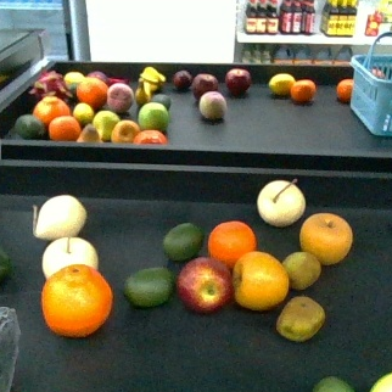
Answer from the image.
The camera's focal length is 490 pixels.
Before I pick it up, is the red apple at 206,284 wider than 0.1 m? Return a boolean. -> False
